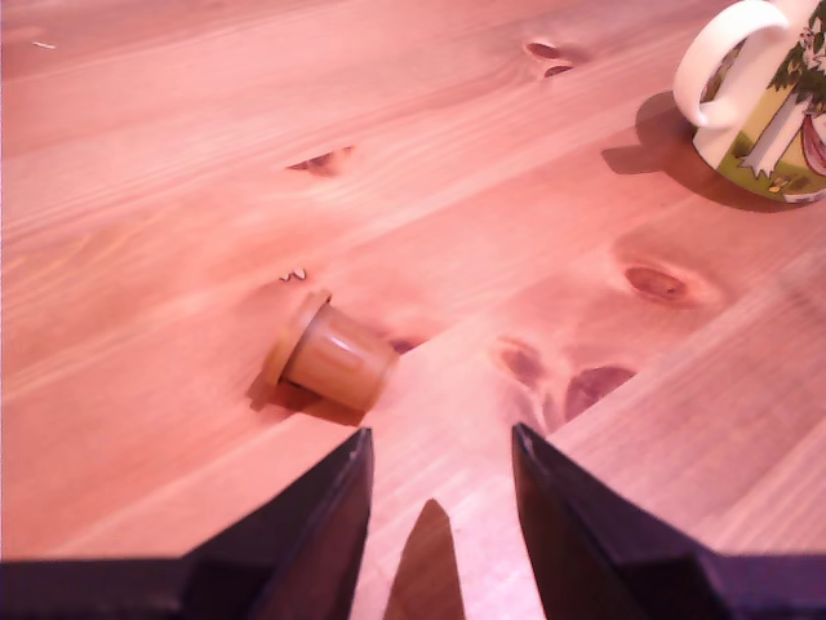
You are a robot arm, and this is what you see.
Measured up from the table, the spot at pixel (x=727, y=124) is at 2 centimeters.
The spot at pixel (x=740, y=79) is 4 centimeters above the table.
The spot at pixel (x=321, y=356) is 2 centimeters above the table.
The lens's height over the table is 16 centimeters.
